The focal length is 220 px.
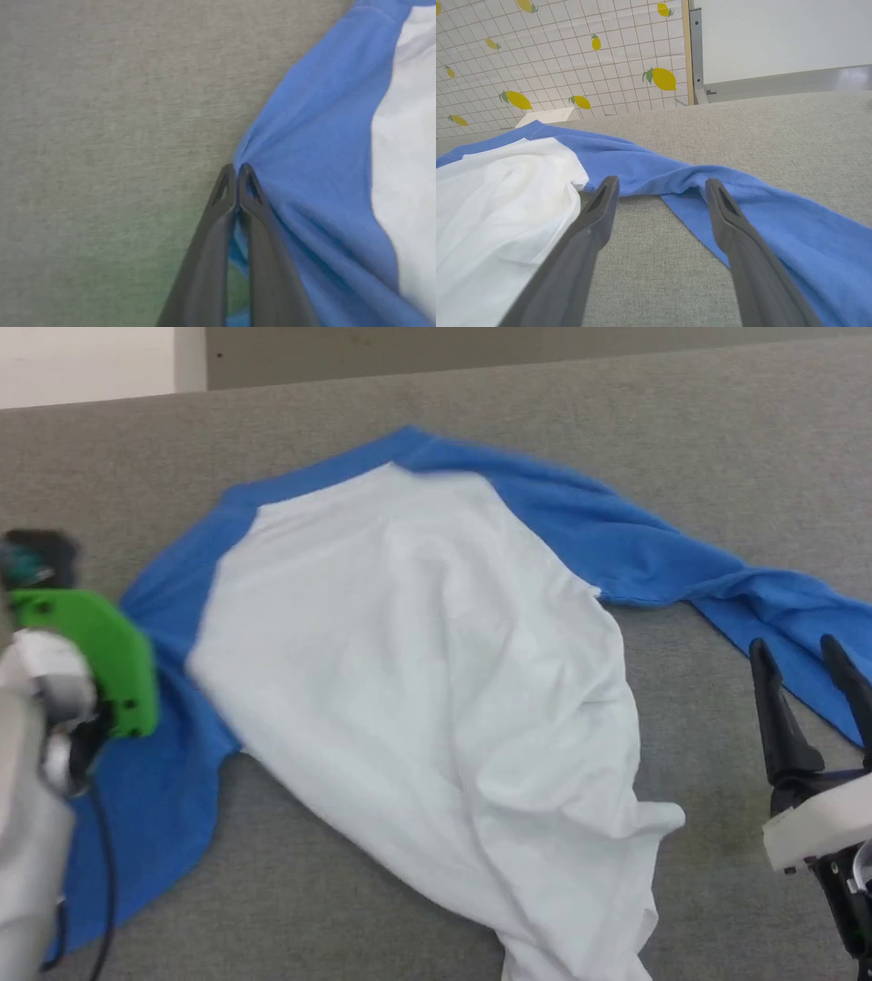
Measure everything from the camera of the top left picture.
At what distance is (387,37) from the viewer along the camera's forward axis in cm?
11.6

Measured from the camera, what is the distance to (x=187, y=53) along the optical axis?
0.125m

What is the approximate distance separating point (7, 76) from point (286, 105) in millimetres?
174

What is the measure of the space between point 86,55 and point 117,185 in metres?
0.085

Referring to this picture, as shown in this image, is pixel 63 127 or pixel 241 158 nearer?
pixel 241 158

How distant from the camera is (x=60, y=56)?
0.137 m

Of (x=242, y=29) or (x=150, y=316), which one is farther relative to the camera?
(x=242, y=29)

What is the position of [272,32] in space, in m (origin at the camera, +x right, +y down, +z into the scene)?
(0.031, -0.075, 0.122)

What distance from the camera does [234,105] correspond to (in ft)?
0.378

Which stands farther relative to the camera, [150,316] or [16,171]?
[16,171]

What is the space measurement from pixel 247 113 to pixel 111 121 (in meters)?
0.074

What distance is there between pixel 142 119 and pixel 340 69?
109 millimetres

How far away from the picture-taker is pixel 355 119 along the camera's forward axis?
0.348ft

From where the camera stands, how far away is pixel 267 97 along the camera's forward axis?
0.114m

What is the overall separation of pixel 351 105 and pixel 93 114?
0.456ft

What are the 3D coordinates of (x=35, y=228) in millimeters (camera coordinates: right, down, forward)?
(-96, 34, 119)

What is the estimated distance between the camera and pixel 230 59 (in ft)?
0.397

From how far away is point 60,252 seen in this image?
0.115 metres

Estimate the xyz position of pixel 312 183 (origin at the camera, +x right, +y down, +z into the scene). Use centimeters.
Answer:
(4.4, 0.9, 10.1)

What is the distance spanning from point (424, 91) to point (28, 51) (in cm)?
23.7

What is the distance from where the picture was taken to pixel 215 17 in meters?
0.129
